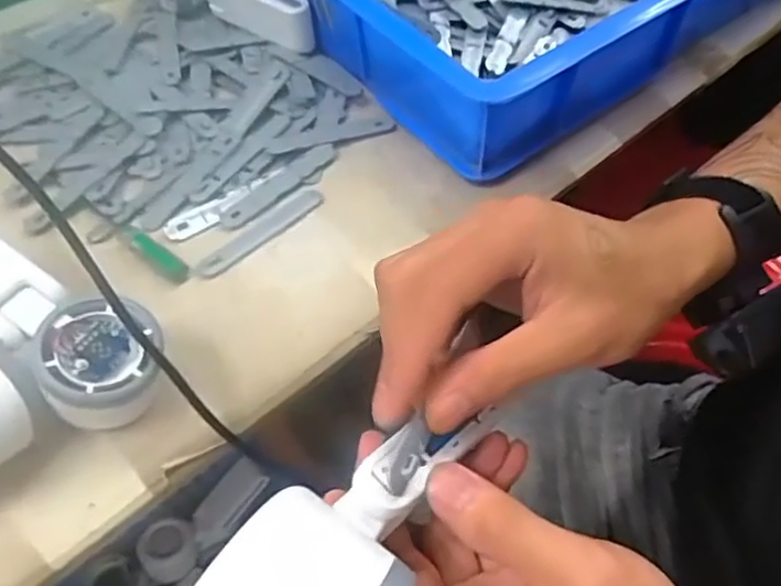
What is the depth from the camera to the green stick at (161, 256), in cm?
42.8
